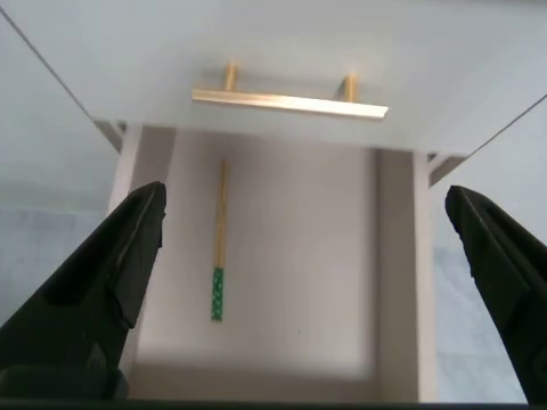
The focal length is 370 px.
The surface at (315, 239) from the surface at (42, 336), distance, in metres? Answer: Close to 0.462m.
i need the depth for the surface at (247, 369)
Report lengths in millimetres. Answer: Looks like 478mm.
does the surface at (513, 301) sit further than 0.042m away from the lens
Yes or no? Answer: yes
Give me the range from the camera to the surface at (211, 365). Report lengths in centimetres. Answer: Estimated at 47.9cm.
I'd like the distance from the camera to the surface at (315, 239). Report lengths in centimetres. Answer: 52.0cm or so.
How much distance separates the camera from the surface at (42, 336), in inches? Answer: It's roughly 2.7in from the lens.
